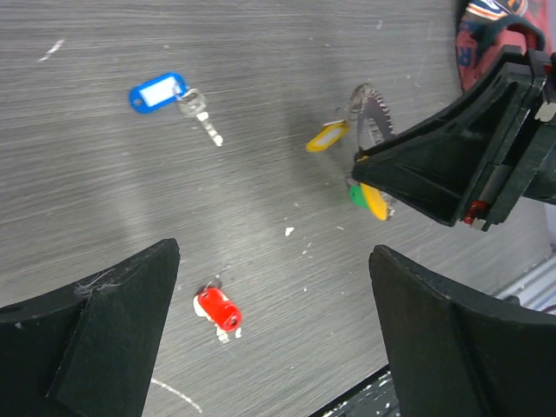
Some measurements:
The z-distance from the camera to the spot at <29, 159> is 9.3 inches.
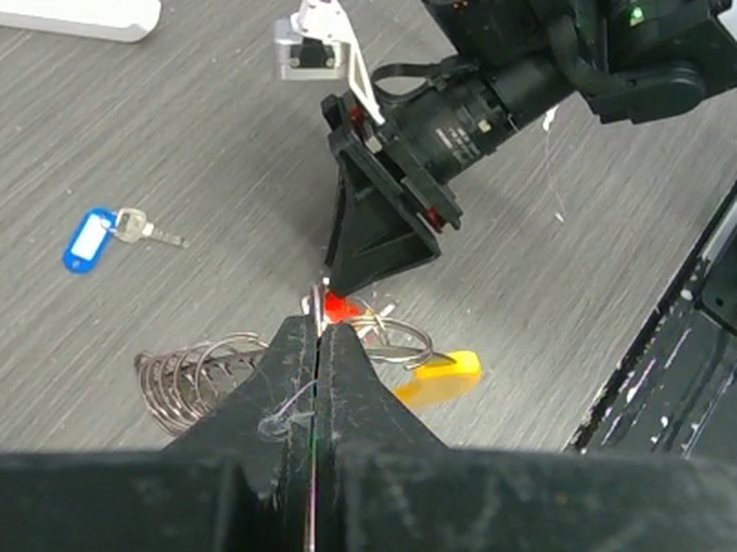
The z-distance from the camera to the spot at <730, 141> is 24.3 inches.
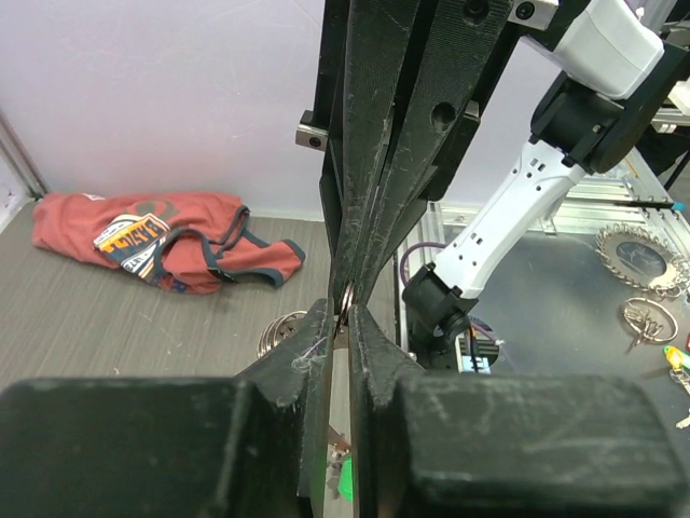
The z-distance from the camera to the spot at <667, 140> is 48.9 inches.
